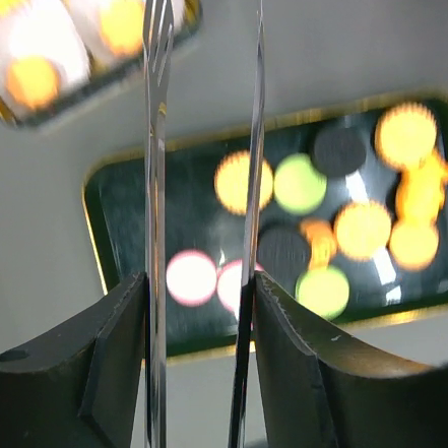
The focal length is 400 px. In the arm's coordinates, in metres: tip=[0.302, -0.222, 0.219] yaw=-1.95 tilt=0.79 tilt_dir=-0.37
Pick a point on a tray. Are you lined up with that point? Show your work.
Tray: at (198, 224)
Spot straight below the gripper: (202, 232)
Offset right in the image ≈ -0.004 m
Offset up in the image ≈ 0.007 m
Image right, in the arm's axes = (cos(yaw), sin(yaw)) = (cos(-1.95), sin(-1.95)) = (-0.370, -0.929)
Image up, in the arm's axes = (-sin(yaw), cos(yaw)) = (0.929, -0.370)
Move = offset right × image right + offset up × image up = -0.004 × (-0.370, -0.929) + 0.007 × (0.929, -0.370) = (0.008, 0.001) m
Goal = tip + move = (0.302, -0.222) + (0.008, 0.001) = (0.310, -0.221) m
Length of the move = √(0.008² + 0.001²) = 0.008 m
Lined up (within 0.02 m)? 0.008 < 0.02, so yes
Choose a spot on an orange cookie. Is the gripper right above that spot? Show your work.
Orange cookie: at (364, 225)
Spot straight below the gripper: (202, 232)
Offset right in the image ≈ 0.136 m
Offset up in the image ≈ 0.008 m
Image right, in the arm's axes = (cos(yaw), sin(yaw)) = (cos(-1.95), sin(-1.95)) = (-0.370, -0.929)
Image up, in the arm's axes = (-sin(yaw), cos(yaw)) = (0.929, -0.370)
Move = offset right × image right + offset up × image up = 0.136 × (-0.370, -0.929) + 0.008 × (0.929, -0.370) = (-0.043, -0.129) m
Goal = tip + move = (0.302, -0.222) + (-0.043, -0.129) = (0.259, -0.351) m
Length of the move = √((-0.043)² + (-0.129)²) = 0.136 m
Lined up (within 0.02 m)? 0.136 ≥ 0.02, so no
